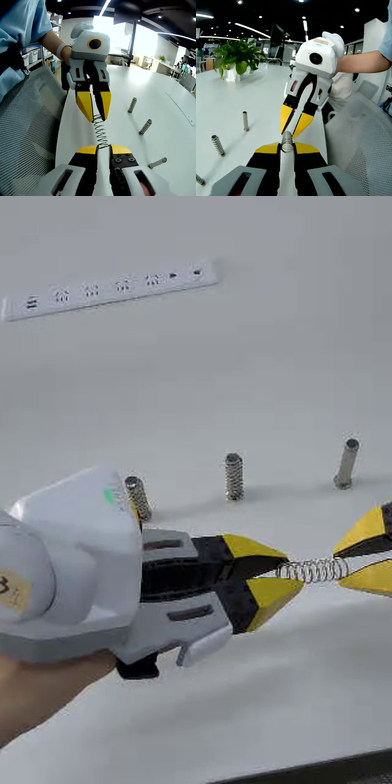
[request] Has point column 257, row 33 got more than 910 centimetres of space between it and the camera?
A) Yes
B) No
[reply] B
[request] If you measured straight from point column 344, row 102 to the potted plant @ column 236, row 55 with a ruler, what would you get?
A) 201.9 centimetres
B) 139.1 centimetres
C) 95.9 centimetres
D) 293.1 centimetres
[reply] C
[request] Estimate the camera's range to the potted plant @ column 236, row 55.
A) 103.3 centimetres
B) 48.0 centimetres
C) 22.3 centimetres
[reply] B
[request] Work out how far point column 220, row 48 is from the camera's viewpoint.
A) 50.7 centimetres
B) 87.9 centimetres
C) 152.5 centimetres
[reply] A
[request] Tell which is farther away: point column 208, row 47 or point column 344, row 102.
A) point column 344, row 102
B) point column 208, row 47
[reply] B
